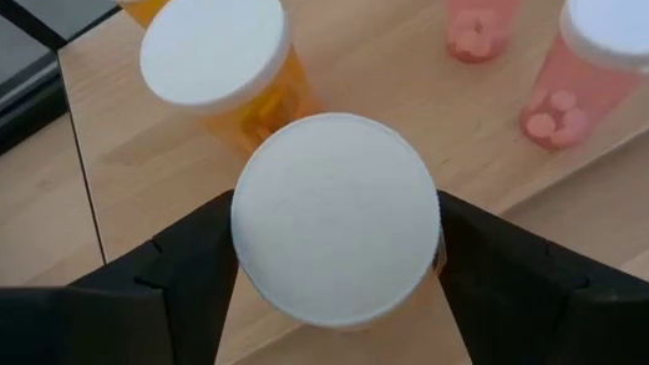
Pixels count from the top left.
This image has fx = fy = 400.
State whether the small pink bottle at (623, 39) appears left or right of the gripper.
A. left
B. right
B
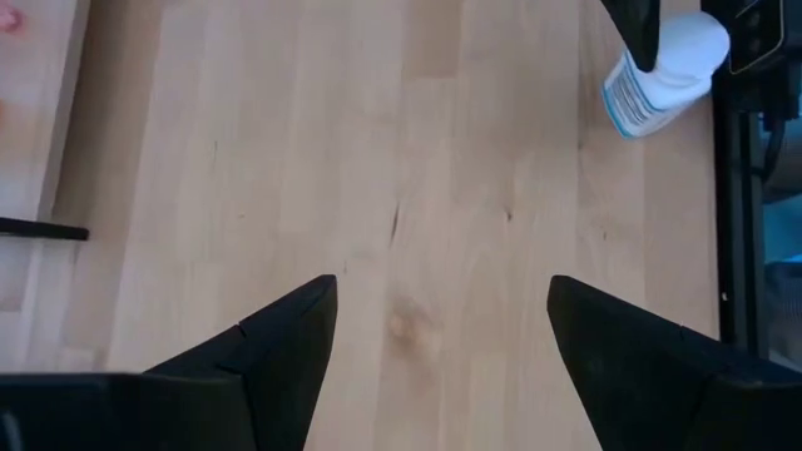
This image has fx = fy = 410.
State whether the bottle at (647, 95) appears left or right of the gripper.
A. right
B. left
A
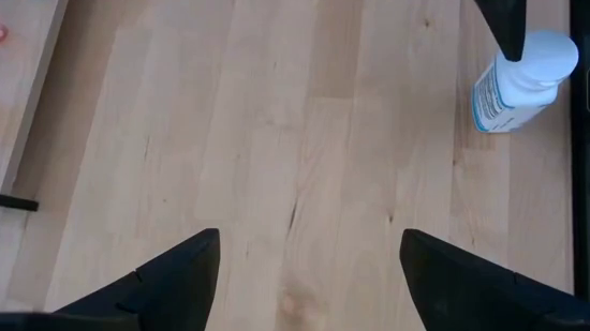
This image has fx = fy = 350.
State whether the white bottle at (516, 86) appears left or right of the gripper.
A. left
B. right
B
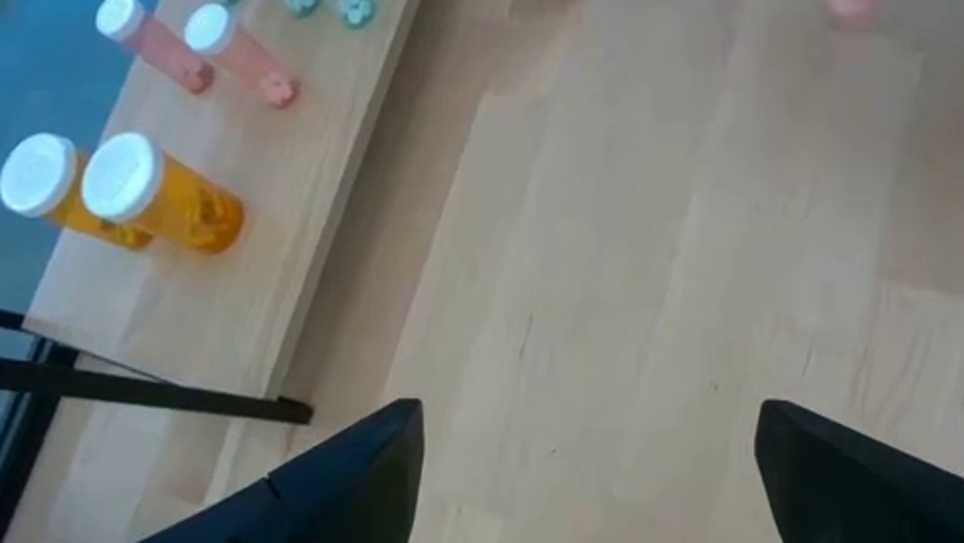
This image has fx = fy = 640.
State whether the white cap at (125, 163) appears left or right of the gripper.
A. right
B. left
B
